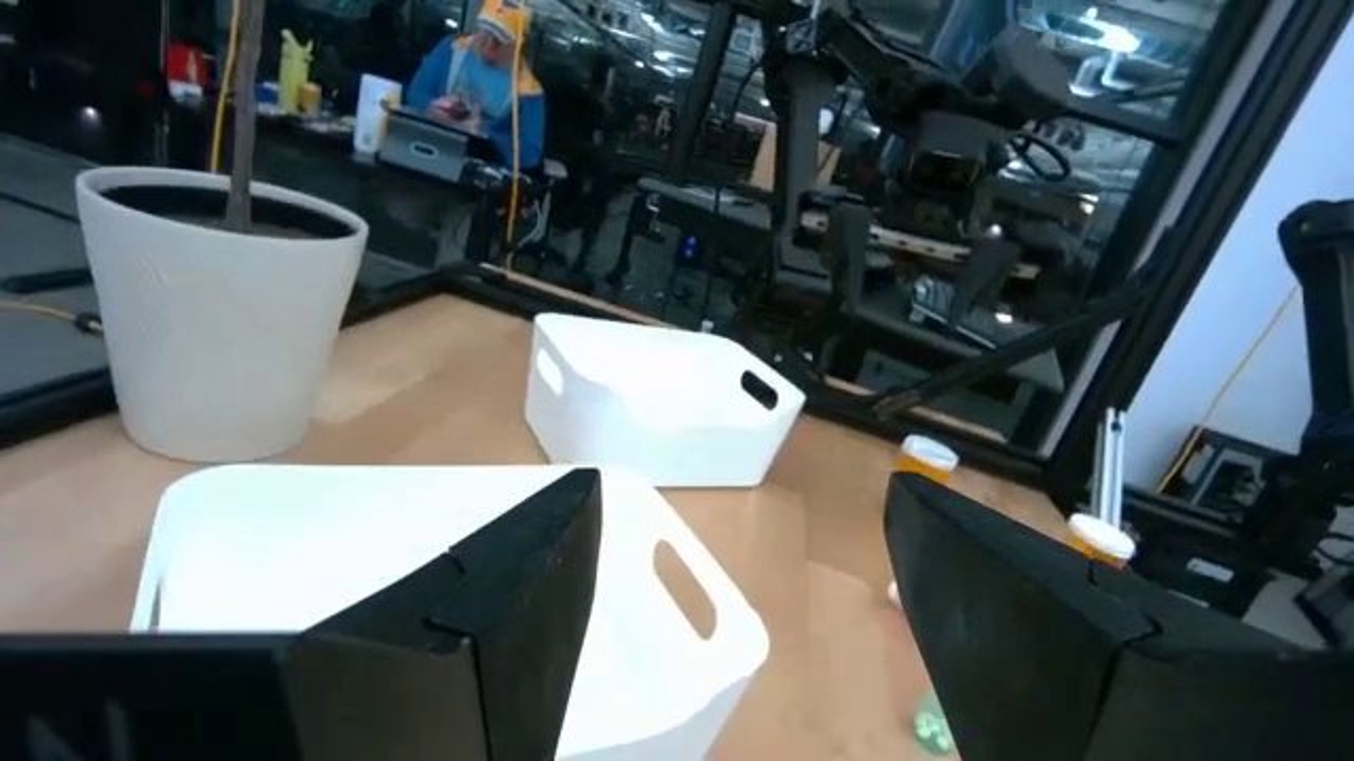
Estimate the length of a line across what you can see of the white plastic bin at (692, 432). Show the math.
Real span ≈ 20.5 cm
Opposite edges: (528, 390), (793, 424)
Apparent span = √((793 − 528)² + (424 − 390)²) = 267 px
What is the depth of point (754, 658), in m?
0.25
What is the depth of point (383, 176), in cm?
209.9
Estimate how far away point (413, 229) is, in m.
2.16
